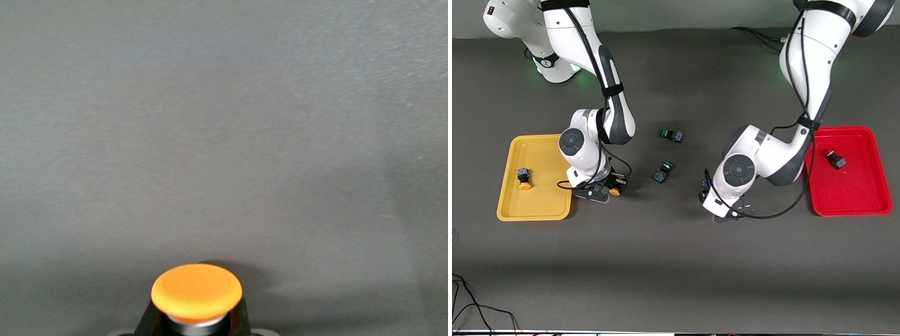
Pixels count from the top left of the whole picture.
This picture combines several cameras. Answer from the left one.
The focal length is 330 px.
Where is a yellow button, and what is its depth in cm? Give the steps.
Position in the image: (195, 297)
Edges: (151, 294), (241, 294)
Apparent size = 241 − 151 = 90 px
True size ≈ 3.8 cm
Distance from the camera = focal length × true size ÷ apparent size = 330 × 3.8 ÷ 90 = 13.9 cm
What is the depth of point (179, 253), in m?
0.171
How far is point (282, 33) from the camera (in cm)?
15.3
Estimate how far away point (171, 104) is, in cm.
16.2
